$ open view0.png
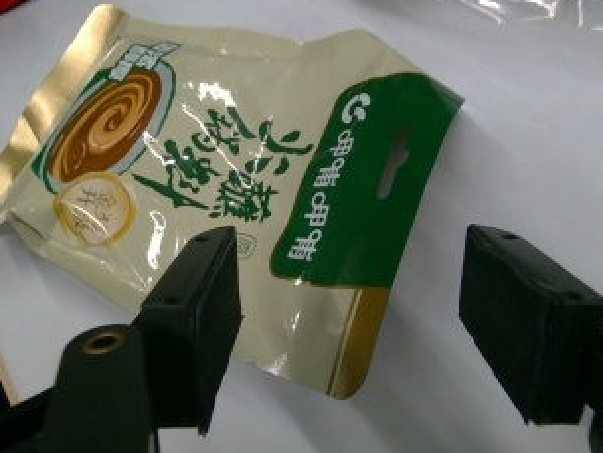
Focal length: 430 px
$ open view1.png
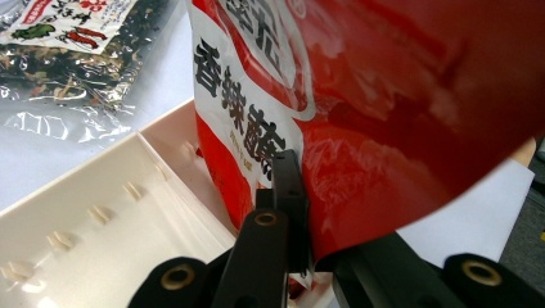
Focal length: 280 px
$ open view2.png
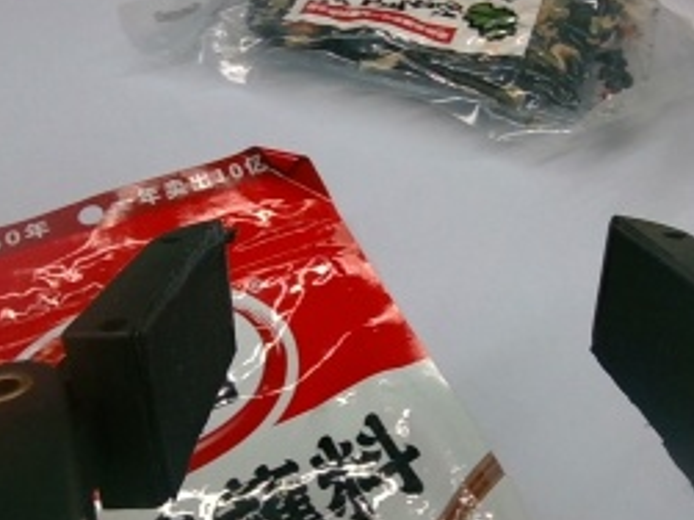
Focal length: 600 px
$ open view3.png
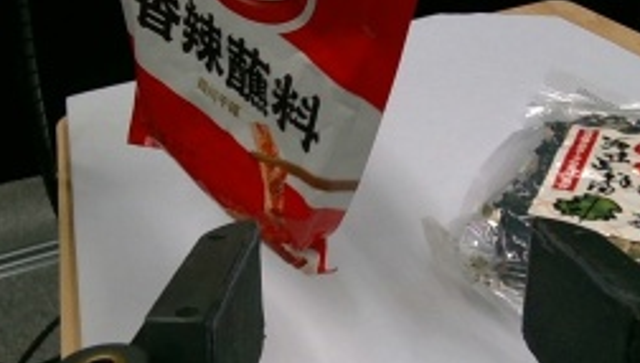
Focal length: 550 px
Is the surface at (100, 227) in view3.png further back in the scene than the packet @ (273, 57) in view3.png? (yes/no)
Yes
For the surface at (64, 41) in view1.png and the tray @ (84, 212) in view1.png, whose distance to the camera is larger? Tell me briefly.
The surface at (64, 41) in view1.png is further away.
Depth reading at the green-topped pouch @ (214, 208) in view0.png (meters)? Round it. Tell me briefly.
Roughly 0.15 metres.
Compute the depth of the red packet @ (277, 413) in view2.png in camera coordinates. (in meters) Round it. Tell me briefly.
About 0.17 metres.
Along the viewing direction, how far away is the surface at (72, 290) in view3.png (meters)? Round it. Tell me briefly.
Its depth is about 0.35 metres.
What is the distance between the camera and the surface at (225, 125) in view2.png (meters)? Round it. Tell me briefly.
0.28 metres from the camera.
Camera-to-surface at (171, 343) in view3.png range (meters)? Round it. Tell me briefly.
0.07 metres from the camera.
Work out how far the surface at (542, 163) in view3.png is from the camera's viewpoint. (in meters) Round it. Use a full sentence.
The camera is 0.35 metres from the surface at (542, 163) in view3.png.
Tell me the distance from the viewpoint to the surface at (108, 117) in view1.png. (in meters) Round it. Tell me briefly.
Maybe 0.23 metres.
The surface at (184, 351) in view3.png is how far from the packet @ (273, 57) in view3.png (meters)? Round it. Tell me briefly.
0.13 metres
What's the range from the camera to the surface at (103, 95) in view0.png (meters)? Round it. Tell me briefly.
The depth is 0.18 metres.
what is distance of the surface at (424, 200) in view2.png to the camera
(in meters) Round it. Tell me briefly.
About 0.24 metres.
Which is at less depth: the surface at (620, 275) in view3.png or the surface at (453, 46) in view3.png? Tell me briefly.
The surface at (620, 275) in view3.png is closer.
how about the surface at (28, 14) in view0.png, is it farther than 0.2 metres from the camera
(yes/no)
Yes
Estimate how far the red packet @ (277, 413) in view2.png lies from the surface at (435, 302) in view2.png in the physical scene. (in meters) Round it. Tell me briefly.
Around 0.07 metres, point to point.
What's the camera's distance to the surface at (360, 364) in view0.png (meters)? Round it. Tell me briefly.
Somewhere near 0.11 metres.
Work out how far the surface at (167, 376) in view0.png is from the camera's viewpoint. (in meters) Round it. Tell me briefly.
Roughly 0.07 metres from the viewpoint.
